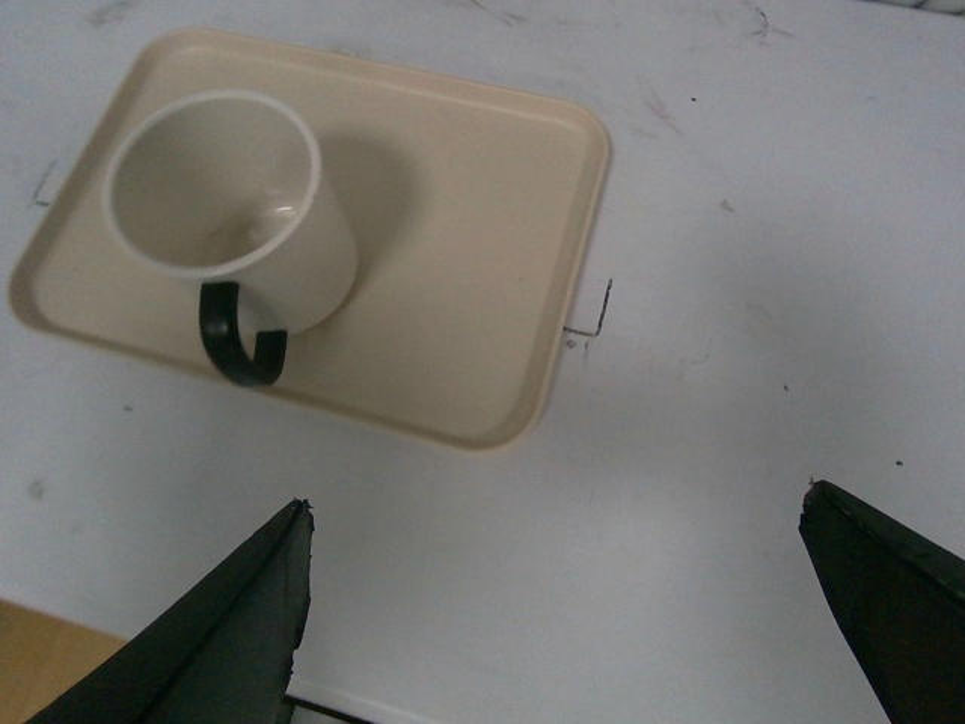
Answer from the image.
To bring the handle to the horizontal middle of the image, push it to the right.
The gripper is, relative to the mug in this image, on the right.
